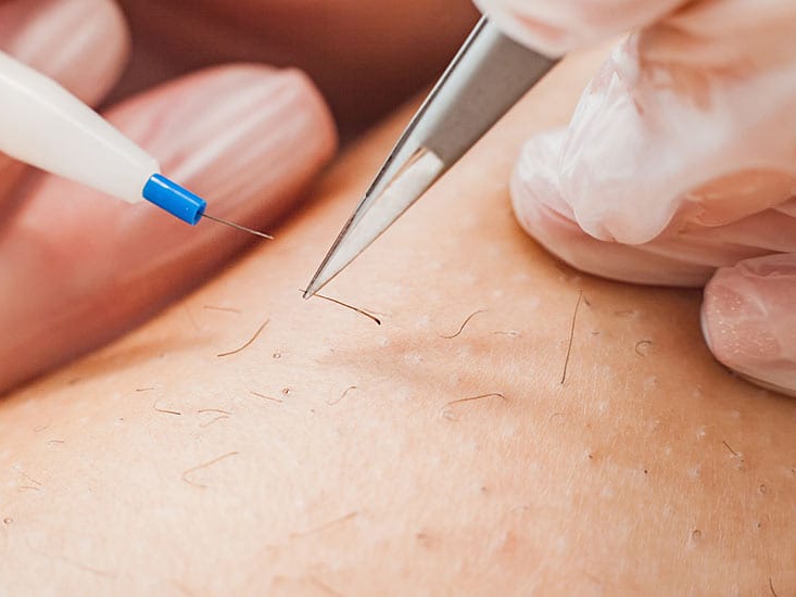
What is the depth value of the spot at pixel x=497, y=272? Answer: Roughly 10.7 cm from the viewpoint.
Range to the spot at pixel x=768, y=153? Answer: It's roughly 8.8 cm from the lens.
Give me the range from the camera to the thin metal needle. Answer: 10.6 cm from the camera.
